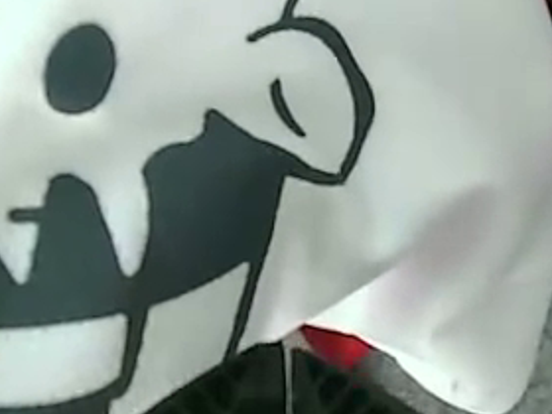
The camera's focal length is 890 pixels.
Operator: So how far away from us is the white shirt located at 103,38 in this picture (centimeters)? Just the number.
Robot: 11.2
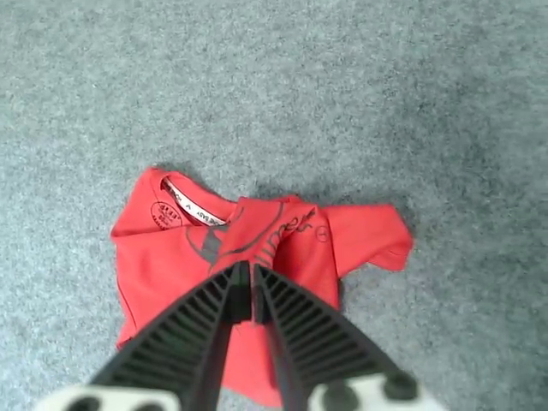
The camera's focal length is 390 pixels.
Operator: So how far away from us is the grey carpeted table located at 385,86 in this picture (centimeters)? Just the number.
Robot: 30.7
